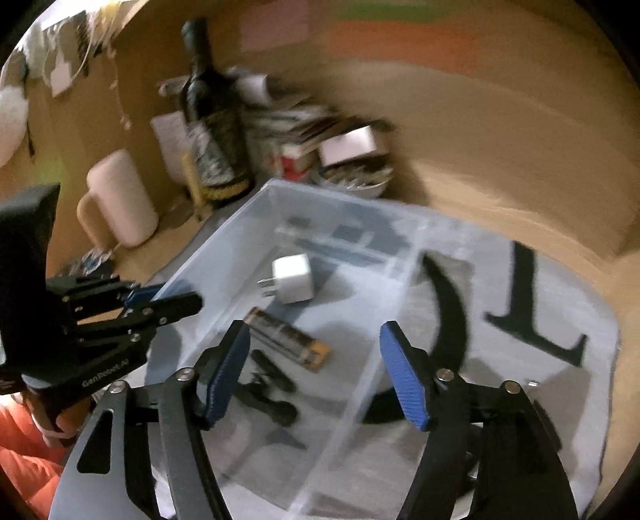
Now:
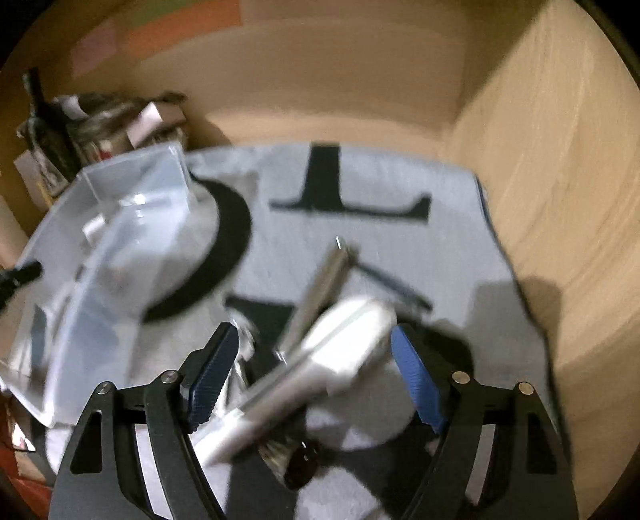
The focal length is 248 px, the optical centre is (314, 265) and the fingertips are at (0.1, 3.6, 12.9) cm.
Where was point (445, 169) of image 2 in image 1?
[604, 313]
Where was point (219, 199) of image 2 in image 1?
[437, 287]
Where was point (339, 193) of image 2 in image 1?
[532, 317]
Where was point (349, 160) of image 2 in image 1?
[541, 277]
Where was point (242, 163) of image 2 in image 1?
[452, 242]
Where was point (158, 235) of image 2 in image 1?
[367, 305]
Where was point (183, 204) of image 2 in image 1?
[399, 276]
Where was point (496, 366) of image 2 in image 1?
out of view
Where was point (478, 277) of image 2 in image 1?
[589, 428]
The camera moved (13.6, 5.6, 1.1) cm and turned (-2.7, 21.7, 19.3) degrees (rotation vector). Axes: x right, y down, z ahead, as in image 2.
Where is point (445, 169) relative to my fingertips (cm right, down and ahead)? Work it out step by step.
Same point in image 1: (604, 313)
Lens distortion: too large to triangulate
Estimated depth ≈ 26.3 cm
Right of the camera ≈ 16.5 cm
Down from the camera ≈ -12.2 cm
From the fingertips = (right, down, depth) − fingertips = (16.5, -12.2, 26.3) − (0.1, 3.6, 12.9) = (16.4, -15.8, 13.4) cm
Is that point where the fingertips would close? no
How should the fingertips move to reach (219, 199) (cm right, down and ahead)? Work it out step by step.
Same point in image 1: (437, 287)
Lens distortion: too large to triangulate
Estimated depth ≈ 25.7 cm
Right of the camera ≈ -10.7 cm
Down from the camera ≈ -7.4 cm
From the fingertips = (right, down, depth) − fingertips = (-10.7, -7.4, 25.7) − (0.1, 3.6, 12.9) = (-10.8, -11.0, 12.8) cm
Is that point where the fingertips would close? no
